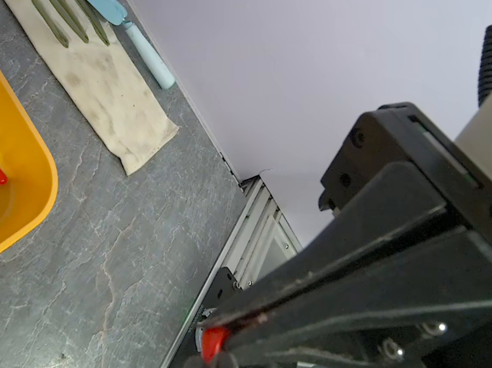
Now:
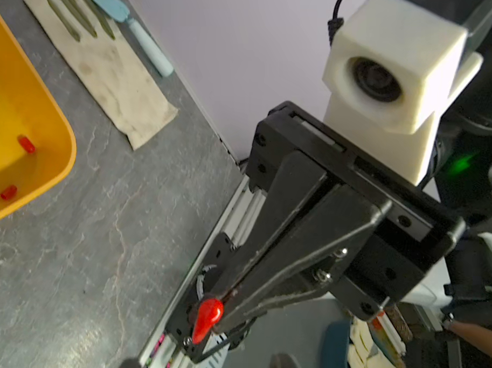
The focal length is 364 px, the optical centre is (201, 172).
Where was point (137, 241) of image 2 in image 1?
[129, 286]
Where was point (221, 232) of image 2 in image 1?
[223, 267]
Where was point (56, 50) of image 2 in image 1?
[39, 56]
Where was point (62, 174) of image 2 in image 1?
[42, 214]
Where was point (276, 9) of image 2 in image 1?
[293, 19]
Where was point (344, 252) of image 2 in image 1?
moved
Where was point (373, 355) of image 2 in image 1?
out of view
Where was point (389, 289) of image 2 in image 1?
moved
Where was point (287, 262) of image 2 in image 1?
moved
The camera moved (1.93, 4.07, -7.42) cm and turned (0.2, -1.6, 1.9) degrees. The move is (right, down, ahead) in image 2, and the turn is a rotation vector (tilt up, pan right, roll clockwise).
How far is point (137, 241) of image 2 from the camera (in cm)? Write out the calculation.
In image 1: (129, 286)
Lens distortion: small, but non-square pixels can throw off triangulation
Depth ≈ 51.3 cm
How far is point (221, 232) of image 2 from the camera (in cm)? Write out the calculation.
In image 1: (223, 267)
Lens distortion: small, but non-square pixels can throw off triangulation
Depth ≈ 64.2 cm
